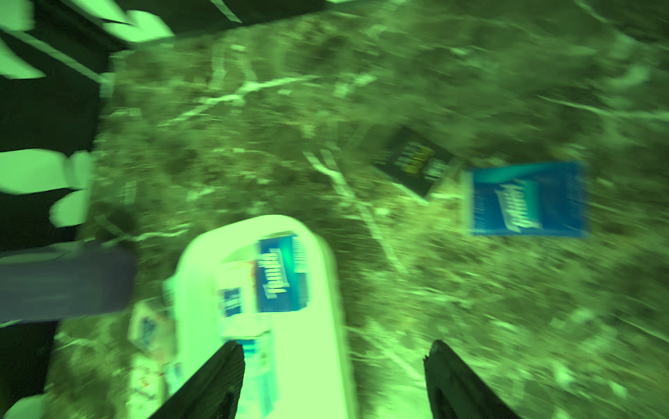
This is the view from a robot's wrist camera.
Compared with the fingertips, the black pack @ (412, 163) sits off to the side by 7.3 centimetres right.
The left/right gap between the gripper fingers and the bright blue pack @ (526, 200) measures 14.7 centimetres right.
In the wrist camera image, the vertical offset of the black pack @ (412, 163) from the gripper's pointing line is 3.1 centimetres up.
